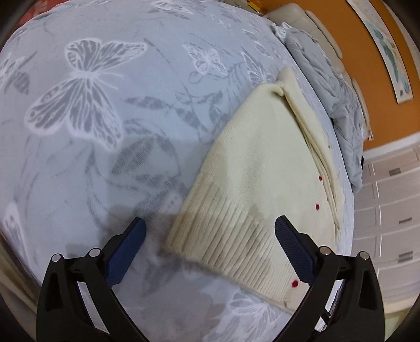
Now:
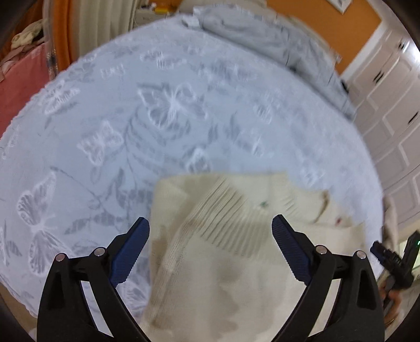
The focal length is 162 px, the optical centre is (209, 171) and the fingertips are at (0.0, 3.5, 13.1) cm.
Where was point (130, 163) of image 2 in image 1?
[229, 94]
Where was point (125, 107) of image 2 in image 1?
[231, 53]
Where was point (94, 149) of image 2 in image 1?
[199, 59]
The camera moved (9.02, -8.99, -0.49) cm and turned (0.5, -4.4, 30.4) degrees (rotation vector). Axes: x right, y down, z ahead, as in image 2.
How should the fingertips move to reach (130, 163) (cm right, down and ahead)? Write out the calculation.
Match in image 1: (229, 94)
Lens distortion: too large to triangulate
Depth: about 19.5 cm
Right of the camera: about -10.5 cm
Down from the camera: about -1.0 cm
From the fingertips = (right, down, depth) - fingertips = (-10.5, -1.0, 19.5) - (0.0, 3.5, 13.1) = (-10.5, -4.5, 6.4) cm
Would the fingertips close on that exact spot? no
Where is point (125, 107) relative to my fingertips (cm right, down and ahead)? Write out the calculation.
Match in image 1: (231, 53)
Lens distortion: too large to triangulate
Depth: about 23.5 cm
Right of the camera: about -14.4 cm
Down from the camera: about -10.9 cm
From the fingertips = (right, down, depth) - fingertips = (-14.4, -10.9, 23.5) - (0.0, 3.5, 13.1) = (-14.4, -14.4, 10.4) cm
Would the fingertips close on that exact spot? no
